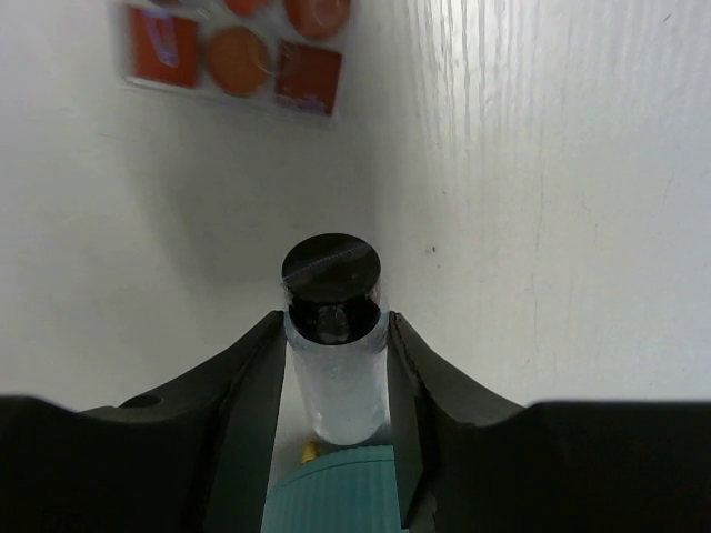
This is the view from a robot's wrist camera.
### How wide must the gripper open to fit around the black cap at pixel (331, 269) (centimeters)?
Something like 2.7 cm.

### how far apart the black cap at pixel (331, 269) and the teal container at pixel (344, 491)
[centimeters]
Estimated: 12.8 cm.

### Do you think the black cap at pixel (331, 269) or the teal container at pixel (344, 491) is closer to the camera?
That's the black cap.

